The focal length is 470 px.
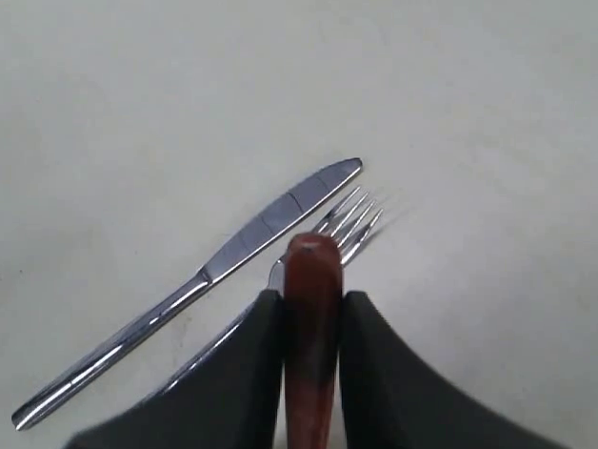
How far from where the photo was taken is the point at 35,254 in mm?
257

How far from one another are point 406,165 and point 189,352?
0.15 m

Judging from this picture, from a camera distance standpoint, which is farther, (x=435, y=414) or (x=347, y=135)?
(x=347, y=135)

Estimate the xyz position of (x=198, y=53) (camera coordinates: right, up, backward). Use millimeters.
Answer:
(-62, 105, -287)

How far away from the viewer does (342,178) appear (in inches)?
9.83

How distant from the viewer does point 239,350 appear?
86 millimetres

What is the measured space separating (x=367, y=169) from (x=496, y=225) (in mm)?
70

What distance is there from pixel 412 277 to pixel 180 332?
0.12m

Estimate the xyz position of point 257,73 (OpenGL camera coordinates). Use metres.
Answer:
(-0.025, 0.090, -0.277)

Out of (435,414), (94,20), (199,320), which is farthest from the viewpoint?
(94,20)

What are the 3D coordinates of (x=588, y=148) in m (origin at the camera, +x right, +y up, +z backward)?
(0.149, 0.039, -0.242)

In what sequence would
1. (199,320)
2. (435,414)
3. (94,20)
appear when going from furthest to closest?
(94,20) > (199,320) > (435,414)

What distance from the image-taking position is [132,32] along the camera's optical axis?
296 mm

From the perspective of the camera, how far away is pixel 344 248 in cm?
23.8

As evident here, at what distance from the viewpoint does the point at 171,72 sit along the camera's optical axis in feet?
0.93

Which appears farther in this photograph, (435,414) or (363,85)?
(363,85)

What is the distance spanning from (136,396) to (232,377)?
0.582 feet

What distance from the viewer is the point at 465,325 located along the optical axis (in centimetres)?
22.2

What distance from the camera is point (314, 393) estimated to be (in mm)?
125

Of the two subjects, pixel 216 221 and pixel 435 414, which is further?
pixel 216 221

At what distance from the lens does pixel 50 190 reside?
0.880 ft

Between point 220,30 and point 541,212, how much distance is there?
8.35 inches

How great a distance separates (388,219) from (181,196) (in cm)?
11.2
